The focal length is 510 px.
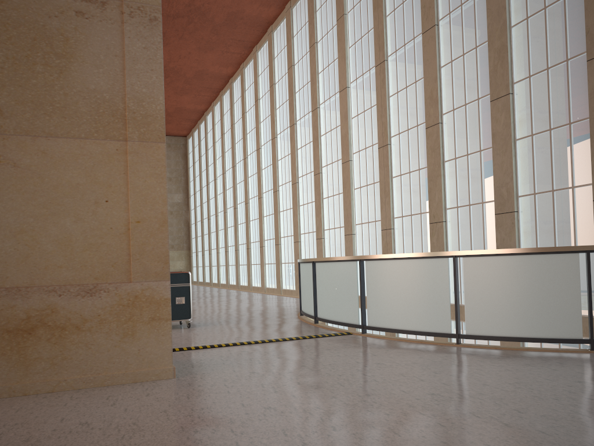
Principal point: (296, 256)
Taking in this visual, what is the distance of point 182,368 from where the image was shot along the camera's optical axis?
8376 mm

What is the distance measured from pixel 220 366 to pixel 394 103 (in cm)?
1582

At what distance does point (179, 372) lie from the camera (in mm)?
8056

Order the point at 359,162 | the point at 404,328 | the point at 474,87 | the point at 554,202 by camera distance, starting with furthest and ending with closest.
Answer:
the point at 359,162 → the point at 474,87 → the point at 554,202 → the point at 404,328

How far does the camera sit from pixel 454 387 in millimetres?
6532

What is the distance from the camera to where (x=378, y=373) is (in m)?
7.50

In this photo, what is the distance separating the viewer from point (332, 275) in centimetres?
1261

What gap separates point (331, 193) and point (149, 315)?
65.1ft

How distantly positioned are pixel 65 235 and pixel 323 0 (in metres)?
24.0

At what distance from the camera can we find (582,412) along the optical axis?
17.4ft

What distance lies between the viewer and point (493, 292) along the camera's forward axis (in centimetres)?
925

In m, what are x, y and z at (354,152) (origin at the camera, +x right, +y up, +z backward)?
(2.72, 4.91, -24.20)

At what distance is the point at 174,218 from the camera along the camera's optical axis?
200 feet

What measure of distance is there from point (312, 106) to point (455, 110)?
11882 millimetres

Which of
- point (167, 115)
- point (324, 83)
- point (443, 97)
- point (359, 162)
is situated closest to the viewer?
point (443, 97)

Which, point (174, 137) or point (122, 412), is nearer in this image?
point (122, 412)

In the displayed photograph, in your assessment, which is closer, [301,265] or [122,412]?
[122,412]

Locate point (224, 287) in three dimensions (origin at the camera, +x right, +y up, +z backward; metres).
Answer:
(-6.70, -2.80, -47.23)

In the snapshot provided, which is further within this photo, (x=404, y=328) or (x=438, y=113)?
(x=438, y=113)

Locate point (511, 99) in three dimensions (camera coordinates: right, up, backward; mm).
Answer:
(6365, 4648, -15203)

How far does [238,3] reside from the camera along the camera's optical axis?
3073 cm

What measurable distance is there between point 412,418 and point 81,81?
6.30 metres

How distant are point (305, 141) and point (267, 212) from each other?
7.82 meters
